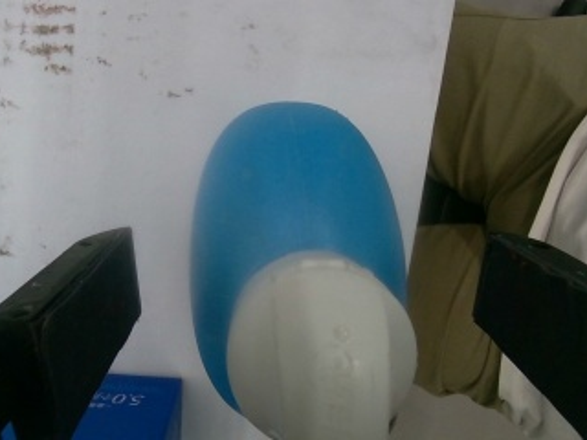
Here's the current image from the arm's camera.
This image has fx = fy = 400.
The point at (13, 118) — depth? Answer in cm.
around 22.2 cm

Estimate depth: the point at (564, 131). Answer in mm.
around 352 mm

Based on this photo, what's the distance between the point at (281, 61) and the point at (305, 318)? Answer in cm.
around 21.1 cm

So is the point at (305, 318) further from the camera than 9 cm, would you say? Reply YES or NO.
NO

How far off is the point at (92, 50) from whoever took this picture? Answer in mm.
around 224 mm

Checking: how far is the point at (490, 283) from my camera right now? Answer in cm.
around 9.6 cm

